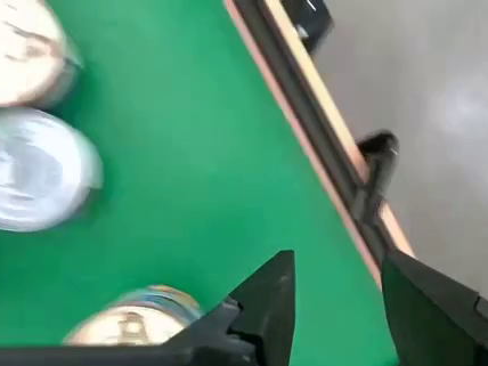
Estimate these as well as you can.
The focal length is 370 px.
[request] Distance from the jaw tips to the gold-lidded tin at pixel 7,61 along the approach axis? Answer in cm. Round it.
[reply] Around 17 cm.
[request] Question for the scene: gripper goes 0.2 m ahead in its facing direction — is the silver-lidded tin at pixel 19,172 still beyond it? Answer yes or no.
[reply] No.
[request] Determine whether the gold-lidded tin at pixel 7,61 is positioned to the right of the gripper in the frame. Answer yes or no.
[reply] No.
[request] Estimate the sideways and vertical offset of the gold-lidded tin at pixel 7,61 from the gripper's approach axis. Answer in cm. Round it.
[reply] Left: 21 cm, then up: 6 cm.
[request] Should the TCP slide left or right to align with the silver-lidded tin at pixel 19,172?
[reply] Left.
